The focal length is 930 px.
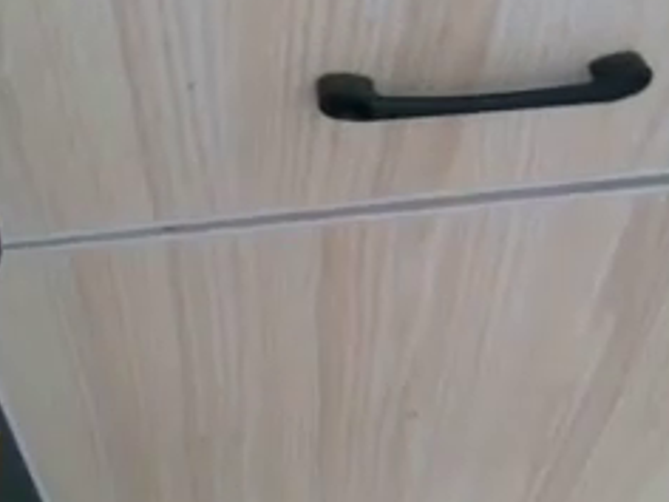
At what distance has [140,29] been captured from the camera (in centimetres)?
31.3

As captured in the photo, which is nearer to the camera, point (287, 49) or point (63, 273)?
point (287, 49)

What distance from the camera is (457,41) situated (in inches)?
13.72

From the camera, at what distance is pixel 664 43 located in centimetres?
37.4

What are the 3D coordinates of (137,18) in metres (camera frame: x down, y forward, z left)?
(-0.078, 0.309, 0.066)

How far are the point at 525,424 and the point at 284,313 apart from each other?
22.3 cm

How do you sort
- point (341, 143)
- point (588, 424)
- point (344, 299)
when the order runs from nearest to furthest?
1. point (341, 143)
2. point (344, 299)
3. point (588, 424)

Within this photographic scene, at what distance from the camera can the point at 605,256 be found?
1.585 ft

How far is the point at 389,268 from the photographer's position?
1.482 ft

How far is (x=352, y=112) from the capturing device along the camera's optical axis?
0.36 m

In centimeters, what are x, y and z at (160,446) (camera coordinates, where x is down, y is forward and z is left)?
(11.5, 54.0, 10.2)

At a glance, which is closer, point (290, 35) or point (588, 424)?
point (290, 35)

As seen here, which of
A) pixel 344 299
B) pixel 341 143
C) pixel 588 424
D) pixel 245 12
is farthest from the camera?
pixel 588 424

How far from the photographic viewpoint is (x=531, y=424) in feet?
2.00

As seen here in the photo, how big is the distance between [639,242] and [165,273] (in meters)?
0.24

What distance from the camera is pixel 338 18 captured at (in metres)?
0.33

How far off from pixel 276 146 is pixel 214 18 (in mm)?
68

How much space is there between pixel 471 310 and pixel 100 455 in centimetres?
22.9

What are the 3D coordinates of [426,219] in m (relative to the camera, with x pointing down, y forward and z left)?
(-0.015, 0.430, -0.042)

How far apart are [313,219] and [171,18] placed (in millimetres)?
128

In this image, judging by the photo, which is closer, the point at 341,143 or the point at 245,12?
the point at 245,12

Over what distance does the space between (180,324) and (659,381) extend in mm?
322

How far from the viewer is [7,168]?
35.0 centimetres
